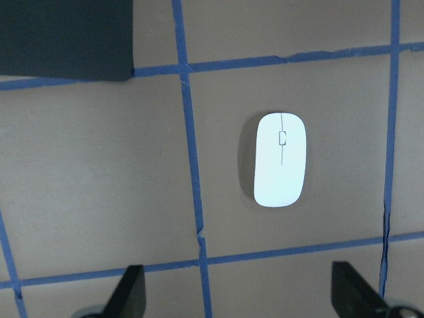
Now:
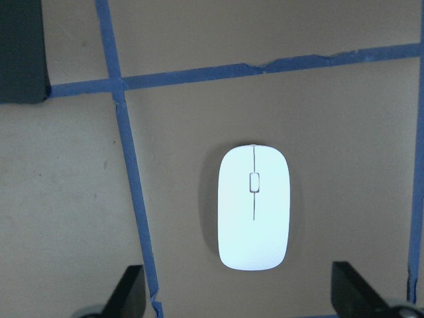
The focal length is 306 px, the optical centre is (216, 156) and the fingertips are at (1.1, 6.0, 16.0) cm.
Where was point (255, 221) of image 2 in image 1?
[282, 166]
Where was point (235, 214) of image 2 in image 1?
[268, 161]
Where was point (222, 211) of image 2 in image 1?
[259, 159]
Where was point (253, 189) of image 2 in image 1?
[281, 143]
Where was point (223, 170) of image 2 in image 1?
[260, 129]
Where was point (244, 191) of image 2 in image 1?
[275, 144]
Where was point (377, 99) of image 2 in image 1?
[362, 82]
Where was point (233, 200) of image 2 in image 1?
[267, 150]
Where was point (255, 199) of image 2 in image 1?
[283, 149]
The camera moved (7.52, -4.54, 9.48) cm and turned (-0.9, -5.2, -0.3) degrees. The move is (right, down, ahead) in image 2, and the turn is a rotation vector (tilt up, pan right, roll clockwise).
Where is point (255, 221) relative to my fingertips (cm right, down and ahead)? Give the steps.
Match in image 1: (282, 166)
Lens distortion: small
Without the rotation = (282, 166) rotated by (0.9, 5.2, 0.3) degrees = (312, 162)
Parallax in y = 162 − 221 = -59 px
Pixels from centre = 162 − 156 = 6 px
Depth = (focal length × move down − pixels from centre × move ahead) / parallax = (306 × (-4.54) − 6 × 9.48) / (-59) = (-1389.24 − 56.88) / (-59) = -1446.12 / (-59) = 24.5 cm
Right of the camera = (x − centre x) × depth / focal length = (255 − 216) × 24.5 / 306 = 3.1 cm
Down from the camera = (y − centre y) × depth / focal length = (221 − 156) × 24.5 / 306 = 5.2 cm
From the fingertips = (right, down, depth) − fingertips = (3.1, 5.2, 24.5) − (1.1, 6.0, 16.0) = (2.0, -0.8, 8.5) cm
Between the fingers? no
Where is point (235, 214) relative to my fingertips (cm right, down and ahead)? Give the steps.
Match in image 1: (268, 161)
Lens distortion: small
Without the rotation = (268, 161) rotated by (0.9, 5.2, 0.3) degrees = (297, 157)
Parallax in x = 297 − 235 = 62 px
Pixels from centre = 297 − 216 = 81 px
Depth = (focal length × move right − pixels from centre × move ahead) / parallax = (306 × 7.52 − 81 × 9.48) / 62 = (2301.12 − 767.88) / 62 = 1533.24 / 62 = 24.7 cm
Right of the camera = (x − centre x) × depth / focal length = (235 − 216) × 24.7 / 306 = 1.5 cm
Down from the camera = (y − centre y) × depth / focal length = (214 − 156) × 24.7 / 306 = 4.7 cm
From the fingertips = (right, down, depth) − fingertips = (1.5, 4.7, 24.7) − (1.1, 6.0, 16.0) = (0.4, -1.3, 8.7) cm
Between the fingers? no
